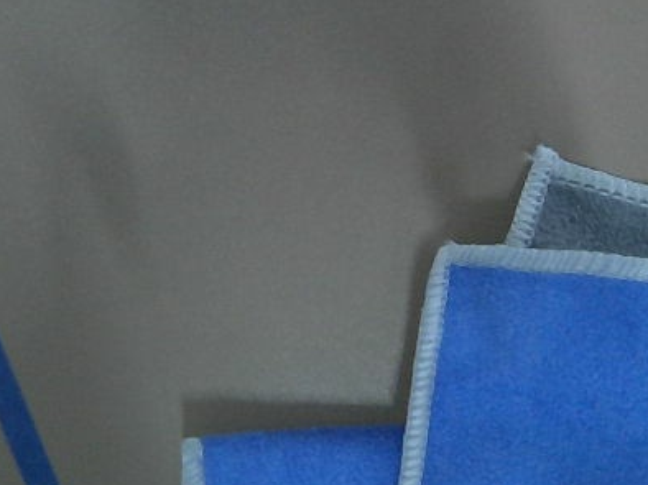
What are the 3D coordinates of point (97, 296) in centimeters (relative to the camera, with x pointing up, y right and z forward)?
(-1.6, -6.7, 22.5)

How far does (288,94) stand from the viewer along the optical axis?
0.703 ft

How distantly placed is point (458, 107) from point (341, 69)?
3.5 cm

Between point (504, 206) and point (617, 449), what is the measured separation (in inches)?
2.90

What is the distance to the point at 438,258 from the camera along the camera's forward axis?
215 millimetres

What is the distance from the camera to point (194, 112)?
21.5 centimetres

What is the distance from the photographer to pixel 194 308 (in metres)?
0.23

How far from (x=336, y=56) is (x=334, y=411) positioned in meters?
0.11

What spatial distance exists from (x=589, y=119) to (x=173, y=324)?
13.5cm

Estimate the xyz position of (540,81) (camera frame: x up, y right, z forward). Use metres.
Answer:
(0.046, 0.061, 0.215)

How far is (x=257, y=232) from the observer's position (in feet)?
0.73

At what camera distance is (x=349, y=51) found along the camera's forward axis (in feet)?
0.70

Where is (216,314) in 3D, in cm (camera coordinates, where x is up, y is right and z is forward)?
(-2.1, -3.2, 22.6)

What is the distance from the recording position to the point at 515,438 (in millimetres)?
216

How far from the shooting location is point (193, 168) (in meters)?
0.22

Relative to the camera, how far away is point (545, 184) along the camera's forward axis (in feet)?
0.71

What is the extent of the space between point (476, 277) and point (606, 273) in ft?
0.11

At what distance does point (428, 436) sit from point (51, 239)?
0.401 feet
